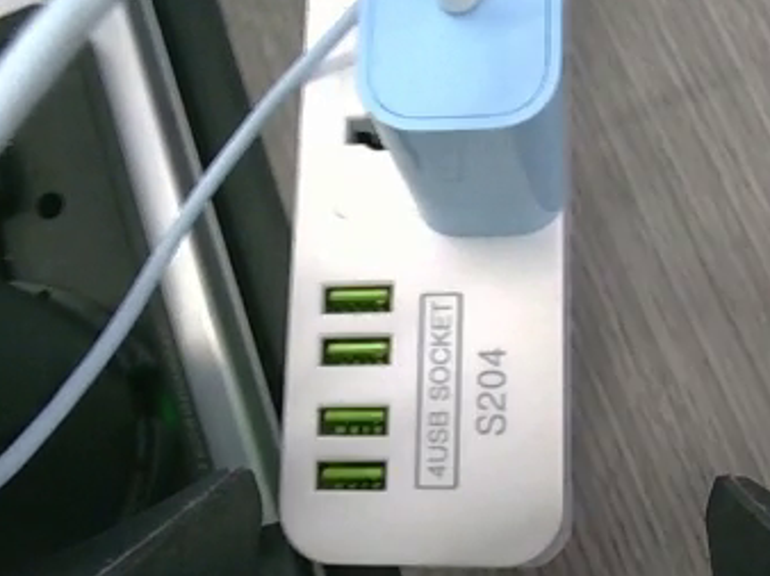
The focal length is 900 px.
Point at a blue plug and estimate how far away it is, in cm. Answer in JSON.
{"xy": [456, 87], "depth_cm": 11.4}
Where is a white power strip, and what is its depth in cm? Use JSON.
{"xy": [427, 451], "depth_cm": 14.6}
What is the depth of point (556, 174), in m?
0.137
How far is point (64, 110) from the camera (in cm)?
19.4
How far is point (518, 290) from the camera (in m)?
0.150
